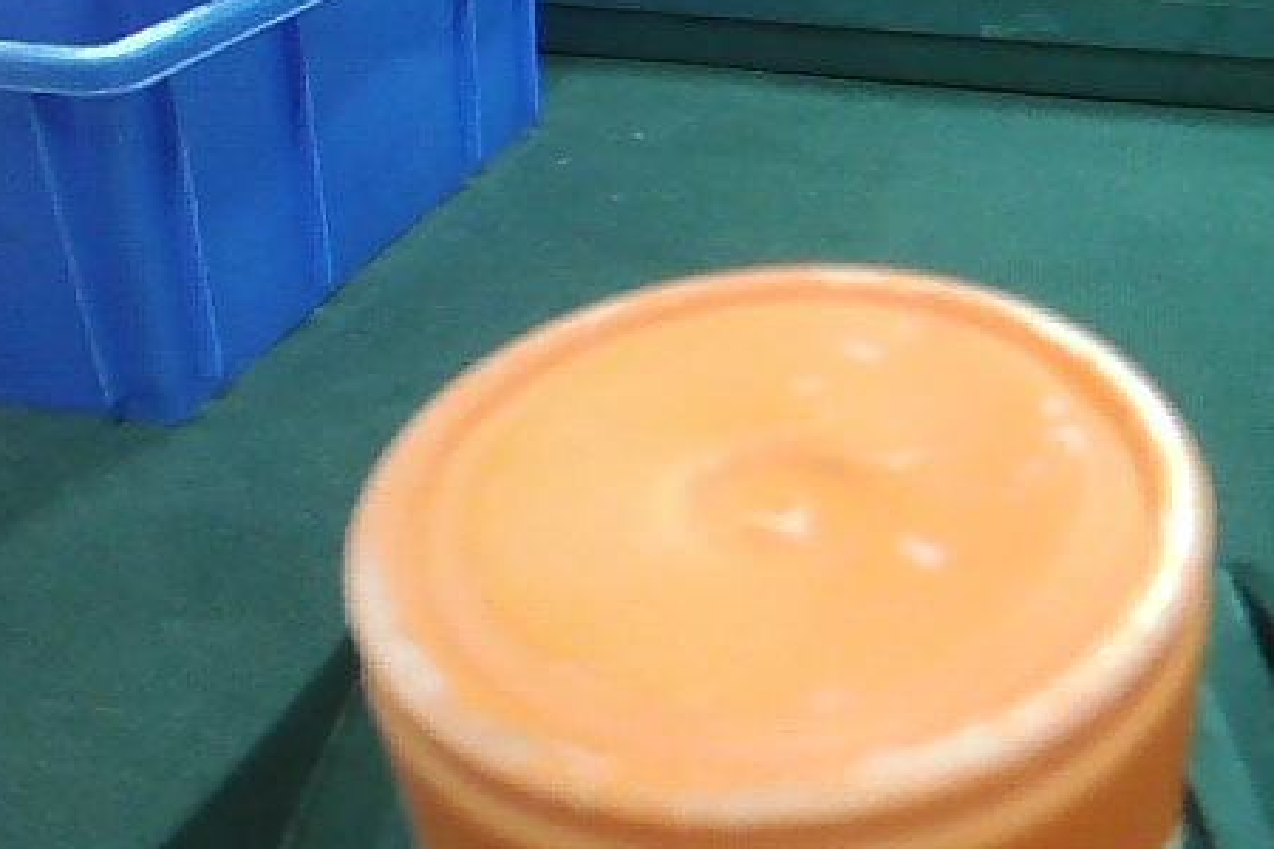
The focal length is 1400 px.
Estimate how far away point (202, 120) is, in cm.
59.6
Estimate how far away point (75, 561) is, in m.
0.529
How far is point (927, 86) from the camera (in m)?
1.086
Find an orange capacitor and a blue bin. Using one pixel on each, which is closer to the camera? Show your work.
Orange capacitor: at (785, 530), depth ≈ 8.1 cm
Blue bin: at (179, 74), depth ≈ 57.6 cm
Comparison: 8.1 < 57.6
Answer: orange capacitor
